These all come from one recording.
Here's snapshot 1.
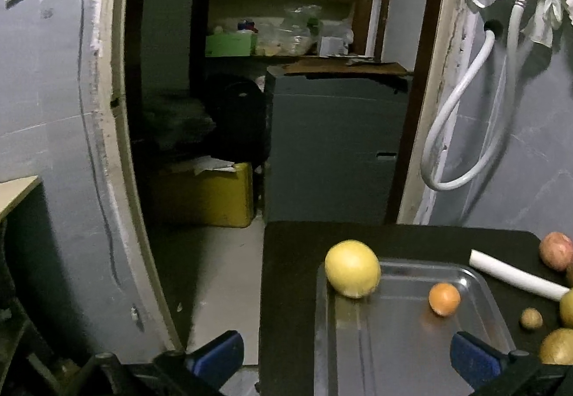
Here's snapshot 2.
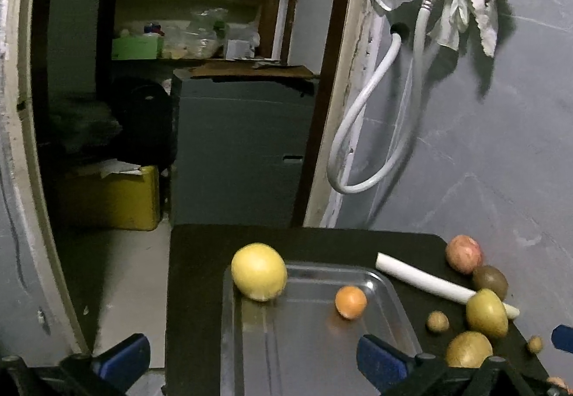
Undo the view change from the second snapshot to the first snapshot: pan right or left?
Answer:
right
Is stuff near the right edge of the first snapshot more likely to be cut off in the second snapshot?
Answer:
no
